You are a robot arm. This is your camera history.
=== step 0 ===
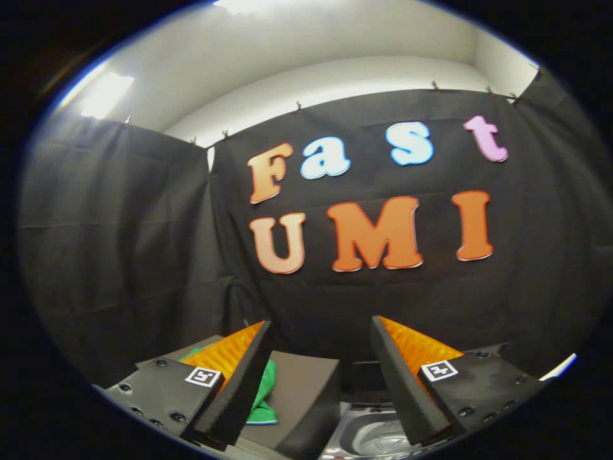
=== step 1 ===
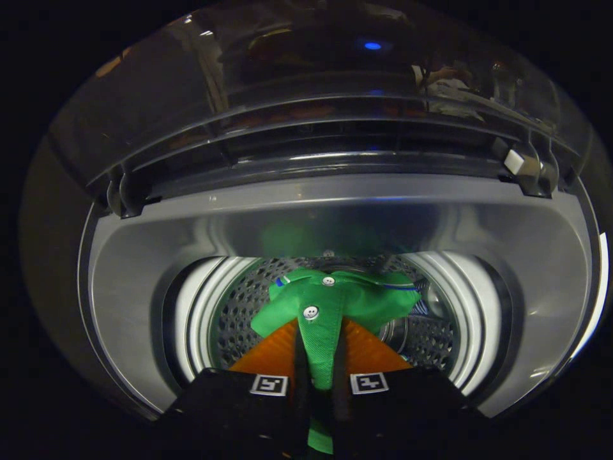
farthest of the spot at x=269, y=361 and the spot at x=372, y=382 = The spot at x=269, y=361
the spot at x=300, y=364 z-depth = 8.2 cm
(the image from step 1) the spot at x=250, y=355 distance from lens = 8.8 cm
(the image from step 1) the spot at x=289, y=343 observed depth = 10.2 cm
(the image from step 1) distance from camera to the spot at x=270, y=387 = 5.7 cm
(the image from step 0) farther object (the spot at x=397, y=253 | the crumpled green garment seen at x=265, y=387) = The spot at x=397, y=253
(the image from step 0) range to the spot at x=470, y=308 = 61.4 cm
